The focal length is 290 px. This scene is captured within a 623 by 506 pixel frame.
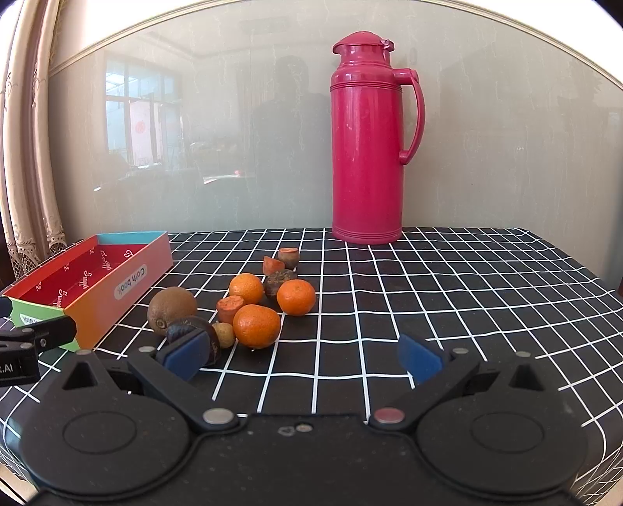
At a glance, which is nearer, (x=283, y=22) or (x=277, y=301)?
(x=277, y=301)

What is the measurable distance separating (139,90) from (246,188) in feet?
1.213

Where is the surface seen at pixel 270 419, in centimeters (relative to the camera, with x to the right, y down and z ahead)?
(-0.8, 3.3, 5.6)

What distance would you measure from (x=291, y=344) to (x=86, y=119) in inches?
30.59

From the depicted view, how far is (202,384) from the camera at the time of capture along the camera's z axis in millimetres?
210

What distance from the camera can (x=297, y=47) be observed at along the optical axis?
46.4 cm

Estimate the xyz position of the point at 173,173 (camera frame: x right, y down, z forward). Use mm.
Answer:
(-297, -206, 585)

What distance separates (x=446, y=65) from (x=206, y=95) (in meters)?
0.513

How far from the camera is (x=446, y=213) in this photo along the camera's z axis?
1.886 ft

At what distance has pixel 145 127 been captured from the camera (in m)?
0.544

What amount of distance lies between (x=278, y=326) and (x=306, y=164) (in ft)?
1.342

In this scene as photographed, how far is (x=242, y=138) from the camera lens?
54.9cm

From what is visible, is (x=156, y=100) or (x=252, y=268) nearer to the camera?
(x=252, y=268)

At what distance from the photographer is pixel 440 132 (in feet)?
1.674

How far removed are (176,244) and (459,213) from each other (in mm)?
598

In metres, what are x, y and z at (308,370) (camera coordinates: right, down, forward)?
(0.003, 0.086, 0.226)

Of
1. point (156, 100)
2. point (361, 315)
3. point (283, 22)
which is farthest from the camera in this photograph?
point (156, 100)

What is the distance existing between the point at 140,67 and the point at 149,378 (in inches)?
28.89

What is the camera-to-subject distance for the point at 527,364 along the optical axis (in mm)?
68

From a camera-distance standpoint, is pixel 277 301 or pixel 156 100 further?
pixel 156 100

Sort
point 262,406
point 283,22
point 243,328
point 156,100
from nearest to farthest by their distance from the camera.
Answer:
point 262,406, point 243,328, point 283,22, point 156,100

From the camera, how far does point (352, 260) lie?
427 millimetres

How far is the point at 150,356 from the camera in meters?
0.081
